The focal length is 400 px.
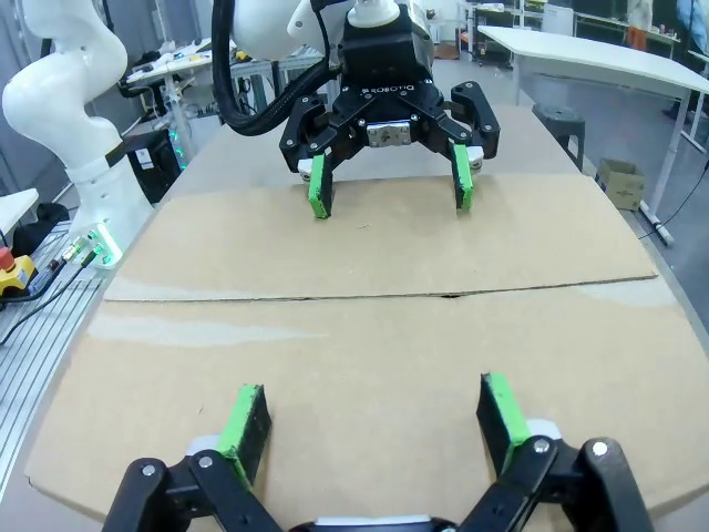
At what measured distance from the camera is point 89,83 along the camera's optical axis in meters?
0.479

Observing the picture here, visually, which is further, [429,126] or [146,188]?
[146,188]

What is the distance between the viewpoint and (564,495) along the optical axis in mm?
88

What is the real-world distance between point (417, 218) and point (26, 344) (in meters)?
0.687

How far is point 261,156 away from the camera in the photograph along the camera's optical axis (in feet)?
1.932

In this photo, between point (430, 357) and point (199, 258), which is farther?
point (199, 258)

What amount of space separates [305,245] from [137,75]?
2.043m

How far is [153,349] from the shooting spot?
0.174 metres

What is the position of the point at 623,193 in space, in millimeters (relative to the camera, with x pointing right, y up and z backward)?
(1398, 429, -1736)

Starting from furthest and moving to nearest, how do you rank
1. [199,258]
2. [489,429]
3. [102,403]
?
[199,258] → [102,403] → [489,429]

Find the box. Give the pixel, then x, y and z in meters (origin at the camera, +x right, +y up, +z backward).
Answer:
(378, 254), at (0.013, 0.012, -0.229)

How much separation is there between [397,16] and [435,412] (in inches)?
10.17

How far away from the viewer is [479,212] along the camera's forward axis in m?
0.235

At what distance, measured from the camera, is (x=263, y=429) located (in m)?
0.129

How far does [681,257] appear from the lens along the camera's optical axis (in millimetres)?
1514

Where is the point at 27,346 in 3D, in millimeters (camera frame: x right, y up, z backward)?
(-564, -122, -516)

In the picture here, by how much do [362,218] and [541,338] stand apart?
5.58 inches

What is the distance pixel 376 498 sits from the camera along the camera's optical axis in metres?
0.121
